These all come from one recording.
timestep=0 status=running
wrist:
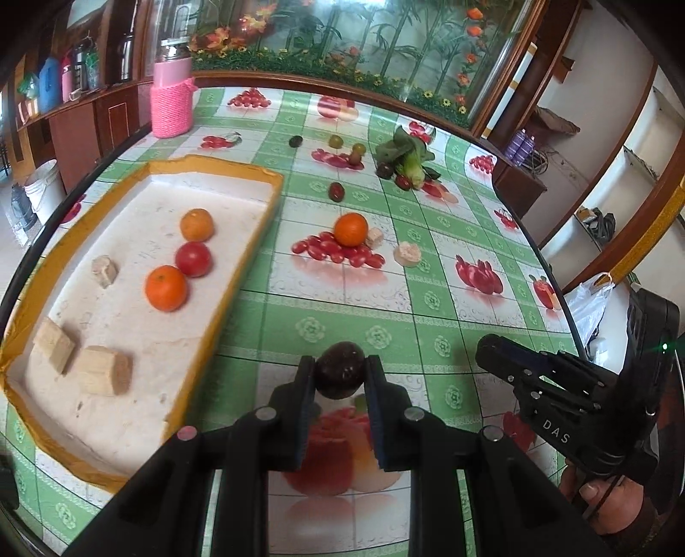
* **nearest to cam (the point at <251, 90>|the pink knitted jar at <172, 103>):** the pink knitted jar at <172, 103>
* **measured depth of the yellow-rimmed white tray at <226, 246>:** 22.5 cm
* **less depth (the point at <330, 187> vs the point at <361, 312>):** the point at <361, 312>
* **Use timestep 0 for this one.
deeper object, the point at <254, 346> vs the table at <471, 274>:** the table at <471, 274>
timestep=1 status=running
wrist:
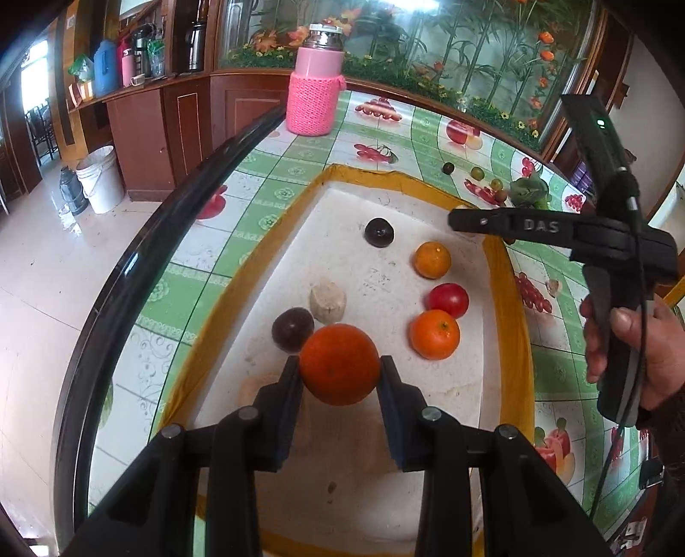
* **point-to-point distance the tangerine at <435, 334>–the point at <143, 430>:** 19.6 cm
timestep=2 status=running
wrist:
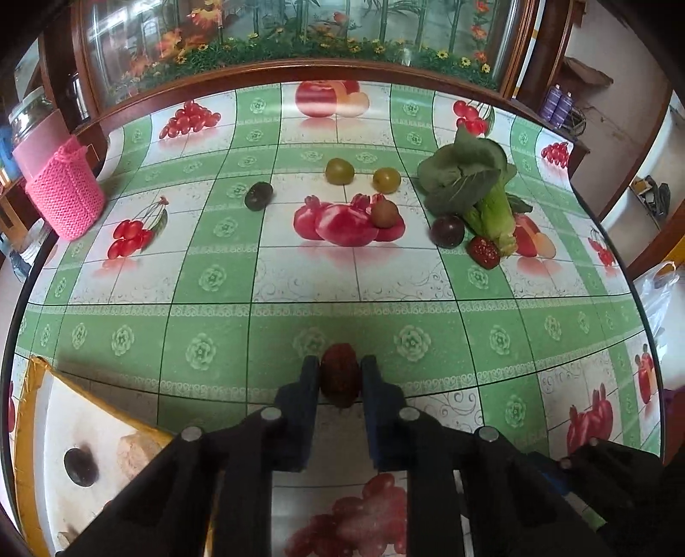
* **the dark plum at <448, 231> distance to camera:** 18.1 cm
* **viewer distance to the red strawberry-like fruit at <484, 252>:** 17.9 cm
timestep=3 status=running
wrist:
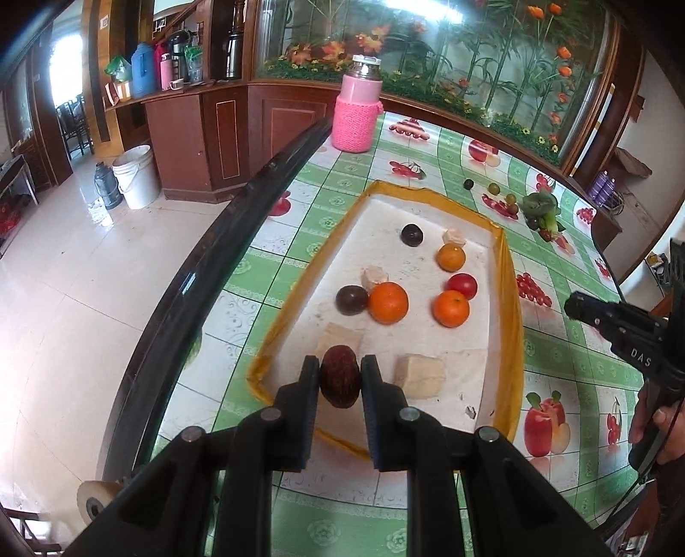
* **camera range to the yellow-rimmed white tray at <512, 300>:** 21.9 cm
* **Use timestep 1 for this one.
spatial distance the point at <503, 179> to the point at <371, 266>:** 45.7 cm
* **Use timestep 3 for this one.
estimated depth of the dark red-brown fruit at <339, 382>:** 11.3 cm
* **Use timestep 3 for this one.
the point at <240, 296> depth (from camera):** 22.5 cm
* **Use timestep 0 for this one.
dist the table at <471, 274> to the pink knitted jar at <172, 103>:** 52.0 cm
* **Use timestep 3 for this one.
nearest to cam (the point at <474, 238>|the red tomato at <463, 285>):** the red tomato at <463, 285>
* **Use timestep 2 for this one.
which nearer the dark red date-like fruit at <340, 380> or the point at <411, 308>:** the dark red date-like fruit at <340, 380>
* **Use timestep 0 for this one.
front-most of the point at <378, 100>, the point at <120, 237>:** the point at <120, 237>
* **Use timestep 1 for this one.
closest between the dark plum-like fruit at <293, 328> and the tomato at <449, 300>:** the dark plum-like fruit
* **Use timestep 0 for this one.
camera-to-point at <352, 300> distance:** 23.3 cm
